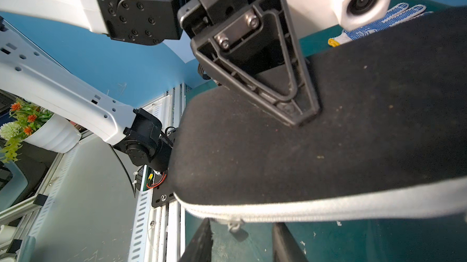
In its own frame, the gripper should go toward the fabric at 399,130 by 6.5 centimetres to the right and 5.6 centimetres up.
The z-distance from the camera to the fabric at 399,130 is 7.2 centimetres.
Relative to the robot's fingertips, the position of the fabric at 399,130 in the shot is higher.
